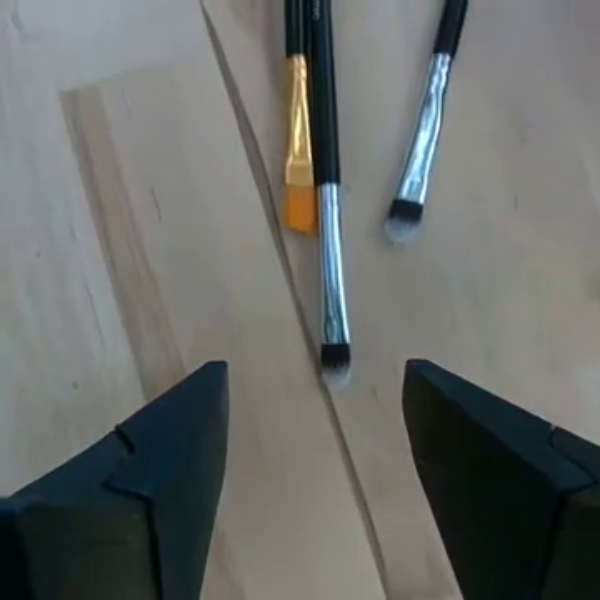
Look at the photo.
**Question:** What's the distance from my viewpoint to the silver ferrule at (430, 124)?
**Answer:** It's roughly 146 millimeters from the lens.

**Question:** To aim at the silver ferrule at (430, 124), must I shift up or down in what my camera sees?
**Answer:** Up, in the camera frame.

**Question:** Work out whether, in its camera frame, the gripper shifts up or down to point straight at the thin dark-handled paintbrush at (407, 207).
**Answer:** Up, toward the thin dark-handled paintbrush at (407, 207).

**Question:** My fingers vs the thin dark-handled paintbrush at (407, 207): how far apart, left to right?
**Answer:** Around 23 millimeters to the right.

**Question:** If I'm looking through this camera, how far away is the thin dark-handled paintbrush at (407, 207)?
**Answer:** Roughly 143 millimeters from the viewpoint.

**Question:** Find the left/right offset of the silver ferrule at (430, 124) relative to the tips of the gripper.
**Answer:** Close to 30 millimeters to the right.

